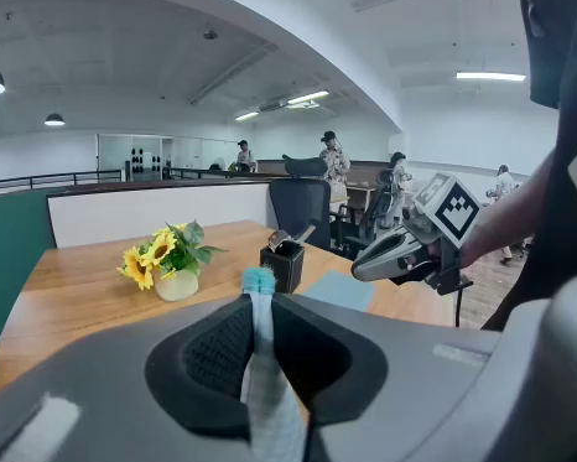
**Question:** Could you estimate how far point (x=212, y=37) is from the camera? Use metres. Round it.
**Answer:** 1.57 m

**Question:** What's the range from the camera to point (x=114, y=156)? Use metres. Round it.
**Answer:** 3.73 m

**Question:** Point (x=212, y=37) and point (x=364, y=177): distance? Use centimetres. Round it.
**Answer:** 449 cm

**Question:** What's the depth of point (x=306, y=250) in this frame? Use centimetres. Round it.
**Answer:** 74 cm

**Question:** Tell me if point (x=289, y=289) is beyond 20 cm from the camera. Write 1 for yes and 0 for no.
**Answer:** 1

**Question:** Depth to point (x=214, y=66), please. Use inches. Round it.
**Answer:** 112 in

